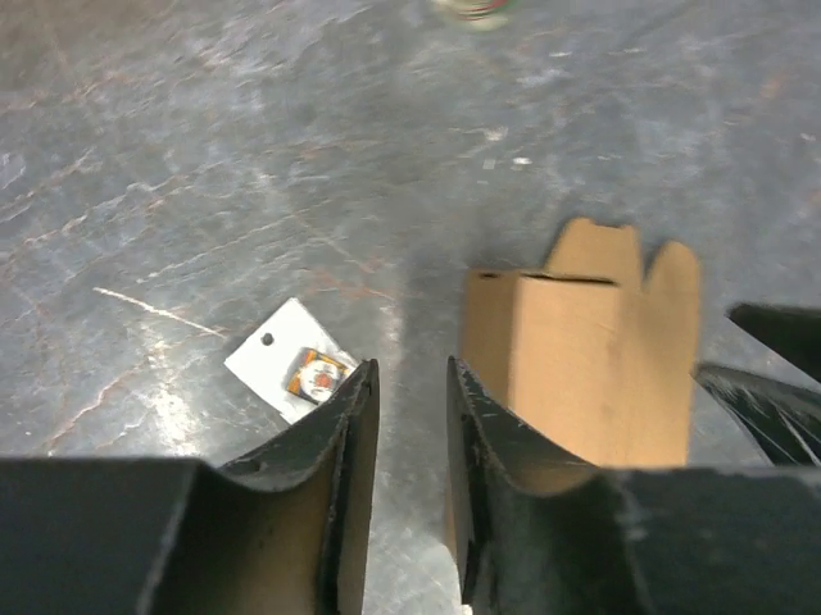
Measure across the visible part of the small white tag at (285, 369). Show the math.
True size ≈ 5.1 cm
Opposite edges: (260, 395), (325, 331)
Size in the image = √((325 − 260)² + (395 − 331)²) = 91 px
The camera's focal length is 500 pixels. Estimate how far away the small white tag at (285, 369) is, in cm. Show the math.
Depth = focal length × true size / size in the image = 500 × 5.1 / 91 = 28.0 cm
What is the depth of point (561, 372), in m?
0.24
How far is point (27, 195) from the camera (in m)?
0.24
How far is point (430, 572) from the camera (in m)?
0.33
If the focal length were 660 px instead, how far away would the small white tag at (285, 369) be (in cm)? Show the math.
Depth = focal length × true size / size in the image = 660 × 5.1 / 91 = 37.0 cm
